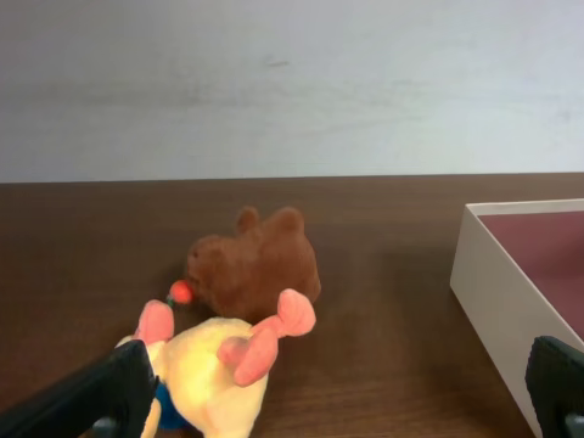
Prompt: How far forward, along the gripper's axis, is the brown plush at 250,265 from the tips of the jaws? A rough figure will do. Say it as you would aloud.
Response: twenty centimetres

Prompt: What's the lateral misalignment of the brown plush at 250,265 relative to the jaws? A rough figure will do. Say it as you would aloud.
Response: left eight centimetres

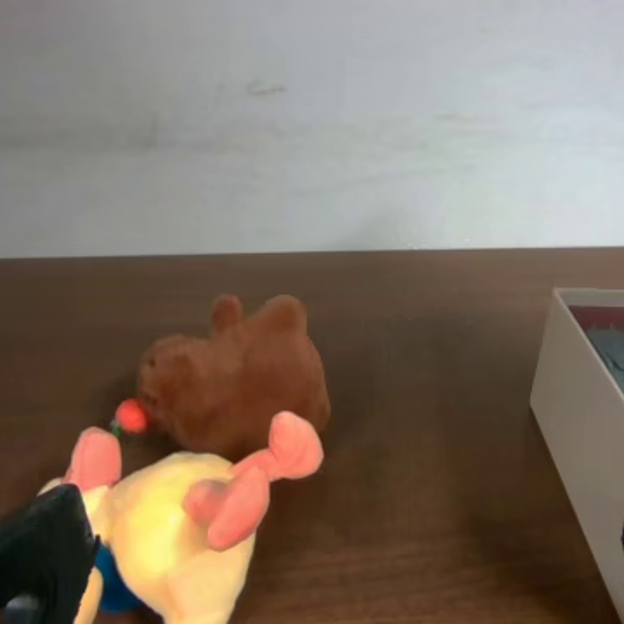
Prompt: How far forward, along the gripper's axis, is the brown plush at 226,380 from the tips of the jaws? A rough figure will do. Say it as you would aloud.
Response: twenty centimetres

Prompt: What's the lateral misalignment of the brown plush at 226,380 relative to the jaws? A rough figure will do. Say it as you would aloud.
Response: left eight centimetres

